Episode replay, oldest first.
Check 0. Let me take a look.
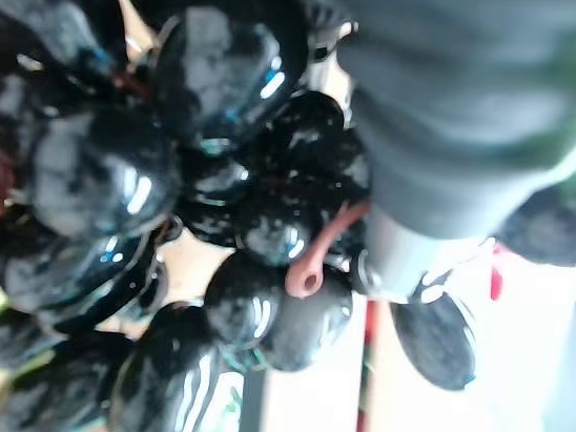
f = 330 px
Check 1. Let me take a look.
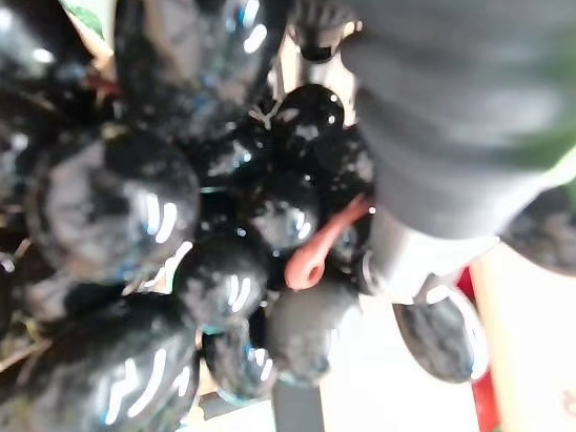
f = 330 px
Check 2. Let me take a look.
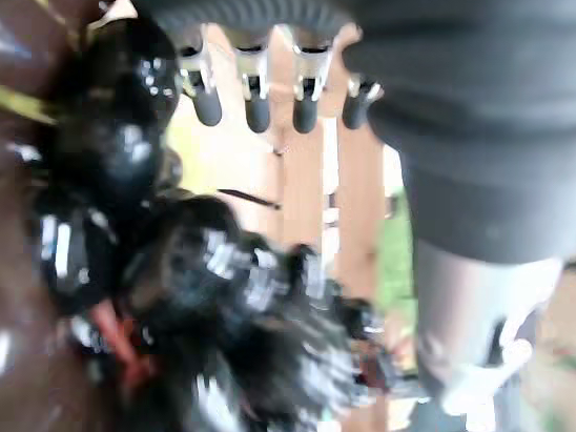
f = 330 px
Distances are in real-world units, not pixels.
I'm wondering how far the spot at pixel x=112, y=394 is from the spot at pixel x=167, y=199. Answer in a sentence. That's roughly 5 centimeters.
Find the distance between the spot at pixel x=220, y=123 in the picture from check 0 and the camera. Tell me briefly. Estimated at 7 centimeters.
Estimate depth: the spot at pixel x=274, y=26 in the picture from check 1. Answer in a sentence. The camera is 5 centimeters from the spot at pixel x=274, y=26 in the picture from check 1.
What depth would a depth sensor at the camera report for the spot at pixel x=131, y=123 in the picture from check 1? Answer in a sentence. It's about 6 centimeters away.
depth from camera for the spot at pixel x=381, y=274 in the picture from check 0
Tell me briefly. Somewhere near 8 centimeters.
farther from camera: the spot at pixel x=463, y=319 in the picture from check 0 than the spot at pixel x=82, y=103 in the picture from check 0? Yes
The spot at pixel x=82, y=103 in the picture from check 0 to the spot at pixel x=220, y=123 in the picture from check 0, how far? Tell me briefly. approx 3 centimeters
